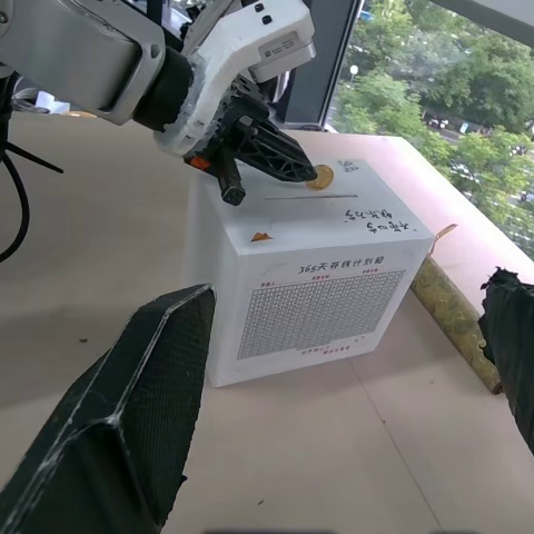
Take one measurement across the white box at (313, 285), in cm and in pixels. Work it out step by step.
Real size ≈ 16.5 cm
Opposite edges: (290, 183), (331, 359)
Apparent size = √((331 − 290)² + (359 − 183)²) = 181 px
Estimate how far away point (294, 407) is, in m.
0.360
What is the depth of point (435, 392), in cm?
41.7
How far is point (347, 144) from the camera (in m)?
0.827
